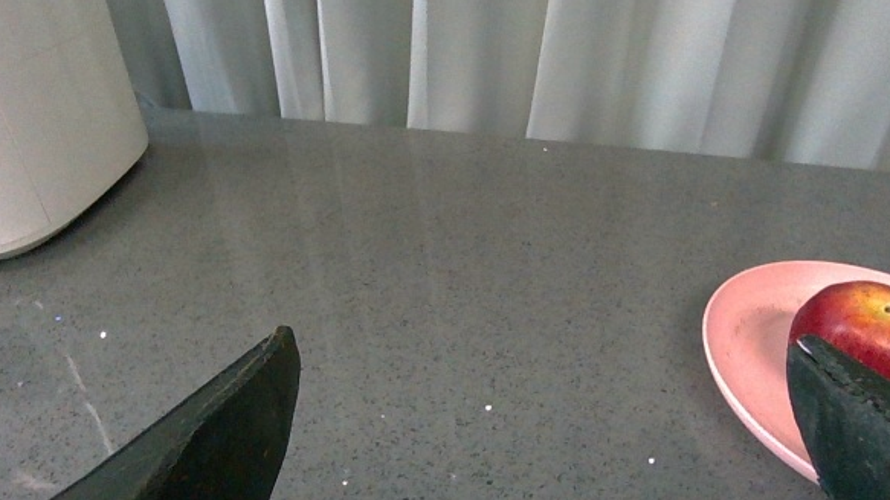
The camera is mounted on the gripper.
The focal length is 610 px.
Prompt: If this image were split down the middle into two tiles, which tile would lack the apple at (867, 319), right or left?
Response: Left.

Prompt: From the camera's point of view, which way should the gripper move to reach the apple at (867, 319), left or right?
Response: Right.

